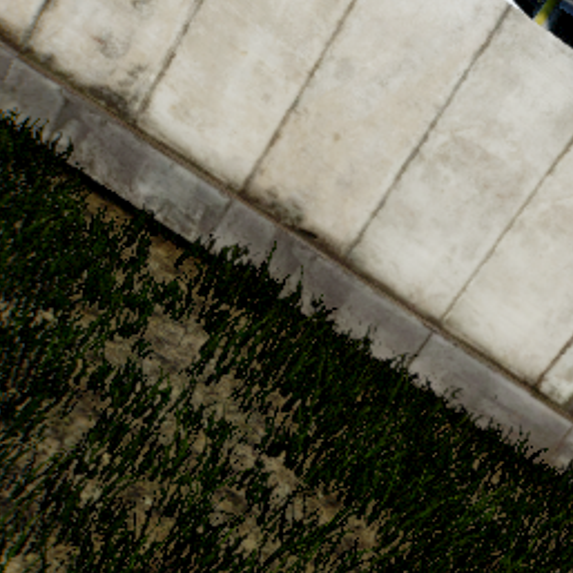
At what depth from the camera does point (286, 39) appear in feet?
22.5

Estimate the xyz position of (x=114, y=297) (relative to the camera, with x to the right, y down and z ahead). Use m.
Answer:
(-1.29, 0.09, 5.98)

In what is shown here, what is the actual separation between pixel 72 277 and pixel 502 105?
405 centimetres

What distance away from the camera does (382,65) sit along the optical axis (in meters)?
6.69

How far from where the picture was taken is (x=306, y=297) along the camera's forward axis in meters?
7.48

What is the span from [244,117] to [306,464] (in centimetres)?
346

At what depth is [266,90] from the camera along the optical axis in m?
7.02

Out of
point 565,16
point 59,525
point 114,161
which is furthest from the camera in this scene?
point 565,16

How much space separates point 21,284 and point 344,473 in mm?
2765

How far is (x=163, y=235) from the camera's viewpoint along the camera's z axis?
7823mm

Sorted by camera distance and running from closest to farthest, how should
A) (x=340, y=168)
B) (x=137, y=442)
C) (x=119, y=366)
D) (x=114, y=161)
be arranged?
(x=137, y=442)
(x=119, y=366)
(x=340, y=168)
(x=114, y=161)

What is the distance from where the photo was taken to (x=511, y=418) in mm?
7317

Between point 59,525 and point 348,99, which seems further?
point 348,99

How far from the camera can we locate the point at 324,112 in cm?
695

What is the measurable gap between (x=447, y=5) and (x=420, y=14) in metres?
0.26

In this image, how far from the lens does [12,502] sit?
3.99 m

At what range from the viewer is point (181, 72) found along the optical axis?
23.5ft

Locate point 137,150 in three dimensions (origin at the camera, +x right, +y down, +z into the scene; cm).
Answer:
(-140, -135, 746)

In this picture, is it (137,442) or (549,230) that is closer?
(137,442)

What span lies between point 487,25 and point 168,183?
11.4 ft

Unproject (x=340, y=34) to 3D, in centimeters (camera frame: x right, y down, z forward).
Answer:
(54, -236, 671)

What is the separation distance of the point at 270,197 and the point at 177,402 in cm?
278

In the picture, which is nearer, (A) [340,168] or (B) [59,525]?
(B) [59,525]
